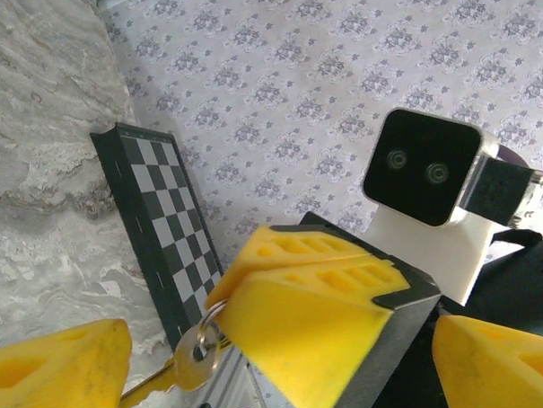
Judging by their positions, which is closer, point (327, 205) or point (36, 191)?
point (36, 191)

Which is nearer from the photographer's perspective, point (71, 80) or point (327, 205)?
point (71, 80)

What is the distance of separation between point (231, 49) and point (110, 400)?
644 mm

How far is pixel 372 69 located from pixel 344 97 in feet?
0.209

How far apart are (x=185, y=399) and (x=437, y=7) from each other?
707 millimetres

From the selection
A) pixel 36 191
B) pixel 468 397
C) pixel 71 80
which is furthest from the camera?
pixel 71 80

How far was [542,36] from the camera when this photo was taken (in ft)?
1.788

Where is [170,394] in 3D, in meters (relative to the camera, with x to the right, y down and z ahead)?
(-0.131, 0.247, 0.453)

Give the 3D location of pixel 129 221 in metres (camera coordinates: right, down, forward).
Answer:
(-0.190, 0.023, 0.469)

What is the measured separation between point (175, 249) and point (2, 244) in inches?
8.86

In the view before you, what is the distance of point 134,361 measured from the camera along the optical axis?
1.352ft

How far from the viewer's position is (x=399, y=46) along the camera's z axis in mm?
575

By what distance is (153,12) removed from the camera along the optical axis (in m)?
0.658

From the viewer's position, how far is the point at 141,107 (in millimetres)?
663

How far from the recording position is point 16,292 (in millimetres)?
301

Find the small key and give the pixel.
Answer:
(196, 355)

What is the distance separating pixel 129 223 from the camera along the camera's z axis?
1.539ft

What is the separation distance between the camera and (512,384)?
63 millimetres
